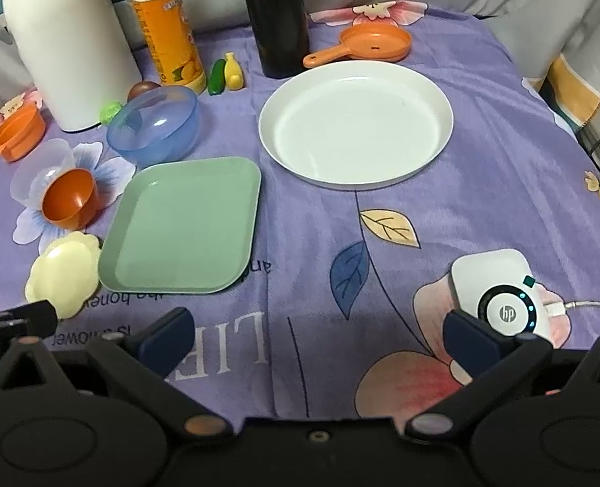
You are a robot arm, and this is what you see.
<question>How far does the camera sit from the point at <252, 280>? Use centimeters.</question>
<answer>28.7 cm</answer>
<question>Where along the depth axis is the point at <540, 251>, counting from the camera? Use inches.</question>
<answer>10.3 in</answer>
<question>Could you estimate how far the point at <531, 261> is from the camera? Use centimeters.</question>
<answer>25.7 cm</answer>
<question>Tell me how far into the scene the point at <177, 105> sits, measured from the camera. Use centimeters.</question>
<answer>39.3 cm</answer>
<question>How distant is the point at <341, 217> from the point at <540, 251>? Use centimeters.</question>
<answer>16.4 cm</answer>
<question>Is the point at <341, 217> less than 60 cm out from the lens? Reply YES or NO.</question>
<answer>YES</answer>
